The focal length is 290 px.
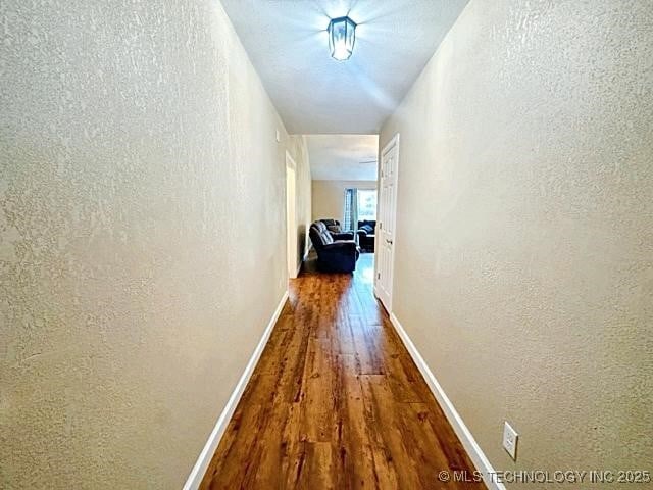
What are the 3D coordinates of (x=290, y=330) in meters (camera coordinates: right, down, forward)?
(-0.36, 0.85, 2.92)

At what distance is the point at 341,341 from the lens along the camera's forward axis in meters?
2.70

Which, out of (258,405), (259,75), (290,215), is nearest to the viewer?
(258,405)

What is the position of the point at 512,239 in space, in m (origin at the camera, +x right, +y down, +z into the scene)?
(0.72, -0.02, 1.14)

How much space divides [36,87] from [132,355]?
2.27 ft

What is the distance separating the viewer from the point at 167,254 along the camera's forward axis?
41.0 inches

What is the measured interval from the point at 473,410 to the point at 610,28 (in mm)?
1510

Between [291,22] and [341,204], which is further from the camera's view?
[341,204]

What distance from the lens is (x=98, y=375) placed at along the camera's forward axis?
0.74 m

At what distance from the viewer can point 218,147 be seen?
1.51 m

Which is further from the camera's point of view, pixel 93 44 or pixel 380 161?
pixel 380 161

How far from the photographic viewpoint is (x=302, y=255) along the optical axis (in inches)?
256

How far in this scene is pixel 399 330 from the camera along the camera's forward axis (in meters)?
2.81

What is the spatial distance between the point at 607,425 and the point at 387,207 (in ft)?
9.56

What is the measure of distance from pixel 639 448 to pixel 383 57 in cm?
225

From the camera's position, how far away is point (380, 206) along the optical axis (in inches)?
155

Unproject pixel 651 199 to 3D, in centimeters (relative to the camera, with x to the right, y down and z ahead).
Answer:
(73, -10, 67)

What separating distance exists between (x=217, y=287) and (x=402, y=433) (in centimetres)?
126

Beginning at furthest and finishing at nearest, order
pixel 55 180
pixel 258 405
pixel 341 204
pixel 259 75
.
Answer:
pixel 341 204, pixel 259 75, pixel 258 405, pixel 55 180

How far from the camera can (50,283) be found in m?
0.60

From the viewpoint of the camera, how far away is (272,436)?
5.15 ft

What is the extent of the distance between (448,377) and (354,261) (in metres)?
3.78

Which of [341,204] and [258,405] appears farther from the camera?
[341,204]
